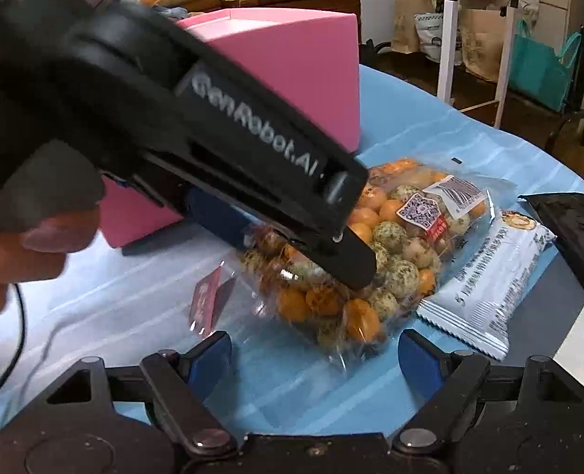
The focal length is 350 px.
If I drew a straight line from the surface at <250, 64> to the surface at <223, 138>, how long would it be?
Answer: Between the surface at <250, 64> and the surface at <223, 138>, the distance is 5.7 inches.
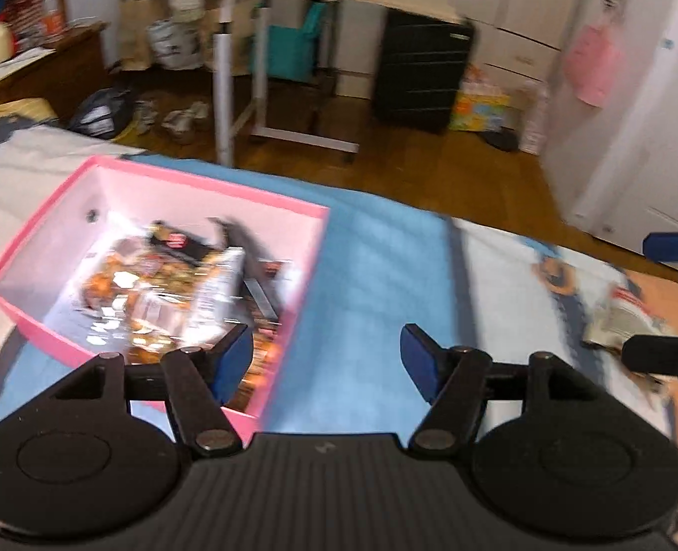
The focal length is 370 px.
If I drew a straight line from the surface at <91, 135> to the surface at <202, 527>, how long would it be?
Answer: Between the surface at <91, 135> and the surface at <202, 527>, the distance is 42.8 inches.
